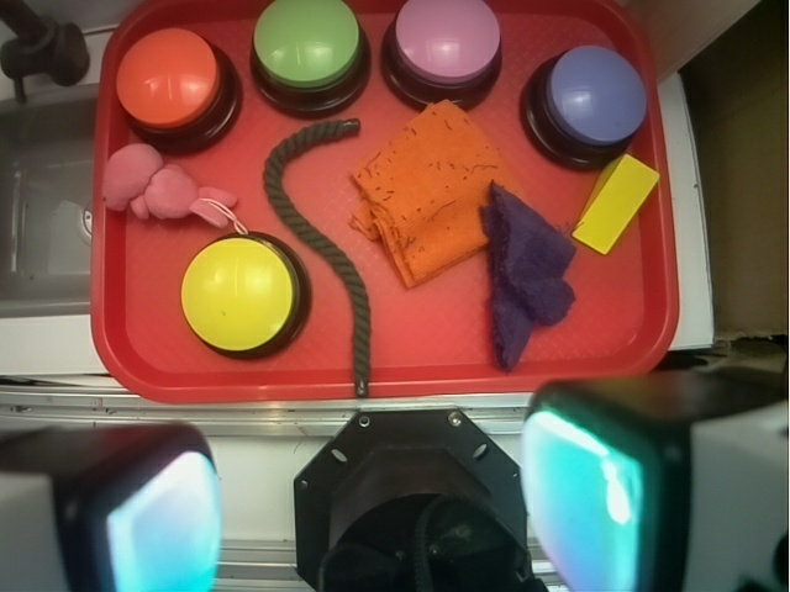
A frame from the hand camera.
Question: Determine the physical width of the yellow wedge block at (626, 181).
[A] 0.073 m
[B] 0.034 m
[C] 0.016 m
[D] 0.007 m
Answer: B

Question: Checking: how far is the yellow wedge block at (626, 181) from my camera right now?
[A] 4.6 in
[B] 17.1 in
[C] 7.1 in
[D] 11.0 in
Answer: D

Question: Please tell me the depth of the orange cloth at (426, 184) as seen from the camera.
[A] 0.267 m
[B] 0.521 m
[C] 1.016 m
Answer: A

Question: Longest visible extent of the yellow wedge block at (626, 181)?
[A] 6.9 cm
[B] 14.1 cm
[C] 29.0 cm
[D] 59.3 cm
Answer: A

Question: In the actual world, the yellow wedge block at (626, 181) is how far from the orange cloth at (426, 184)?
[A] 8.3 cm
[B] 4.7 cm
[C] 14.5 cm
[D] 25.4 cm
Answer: C

